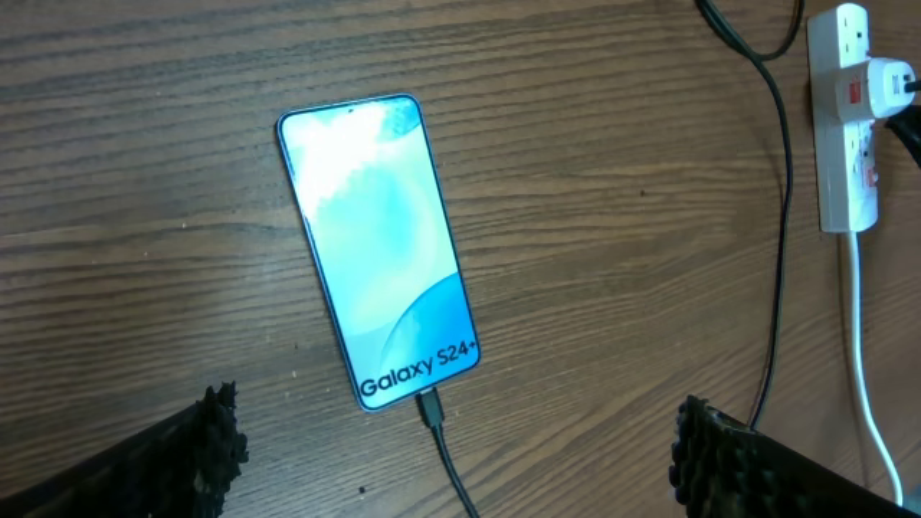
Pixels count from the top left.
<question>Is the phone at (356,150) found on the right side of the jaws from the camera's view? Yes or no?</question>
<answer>No.</answer>
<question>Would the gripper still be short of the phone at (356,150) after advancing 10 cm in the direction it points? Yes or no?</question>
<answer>Yes.</answer>
